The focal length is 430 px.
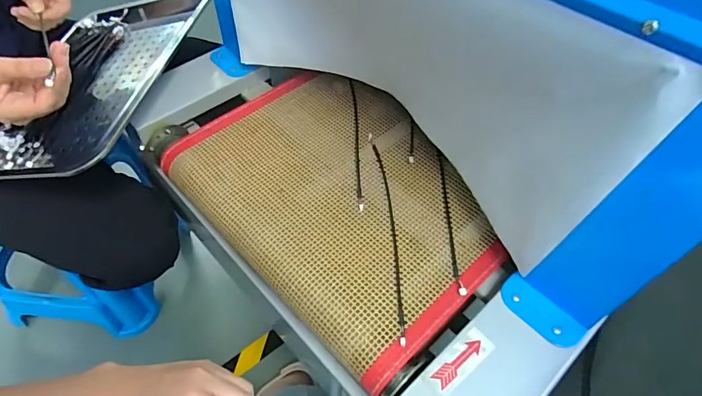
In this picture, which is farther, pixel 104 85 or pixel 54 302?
pixel 54 302

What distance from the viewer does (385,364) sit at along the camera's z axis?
398mm

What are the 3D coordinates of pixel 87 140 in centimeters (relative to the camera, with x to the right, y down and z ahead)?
(-33.8, -7.4, 54.4)

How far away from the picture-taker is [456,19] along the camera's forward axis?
364mm

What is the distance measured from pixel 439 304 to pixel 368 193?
15.6 centimetres

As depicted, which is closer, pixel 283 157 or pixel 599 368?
pixel 283 157

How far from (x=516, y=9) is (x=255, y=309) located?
35.34 inches

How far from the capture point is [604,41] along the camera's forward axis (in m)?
0.265

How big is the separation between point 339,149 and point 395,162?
0.074m

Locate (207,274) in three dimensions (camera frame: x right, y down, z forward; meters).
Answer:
(-0.359, 0.191, 1.073)

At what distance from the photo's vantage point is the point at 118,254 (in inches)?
24.61

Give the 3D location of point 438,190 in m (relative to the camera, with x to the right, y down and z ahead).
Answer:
(0.105, -0.009, 0.528)

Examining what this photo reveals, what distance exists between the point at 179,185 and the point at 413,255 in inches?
11.92

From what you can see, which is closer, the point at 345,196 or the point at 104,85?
the point at 345,196

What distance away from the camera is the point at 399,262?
18.50 inches

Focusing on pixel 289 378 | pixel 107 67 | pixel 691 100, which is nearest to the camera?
pixel 691 100

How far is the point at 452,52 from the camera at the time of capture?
0.405 meters

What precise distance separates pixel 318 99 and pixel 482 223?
0.937 ft

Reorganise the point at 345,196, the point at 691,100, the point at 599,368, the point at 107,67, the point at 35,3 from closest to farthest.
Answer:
1. the point at 691,100
2. the point at 345,196
3. the point at 35,3
4. the point at 107,67
5. the point at 599,368

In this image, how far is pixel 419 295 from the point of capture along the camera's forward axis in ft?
1.452

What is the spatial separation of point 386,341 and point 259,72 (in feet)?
1.422

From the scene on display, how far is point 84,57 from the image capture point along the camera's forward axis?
671 mm

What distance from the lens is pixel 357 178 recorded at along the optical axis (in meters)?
0.540
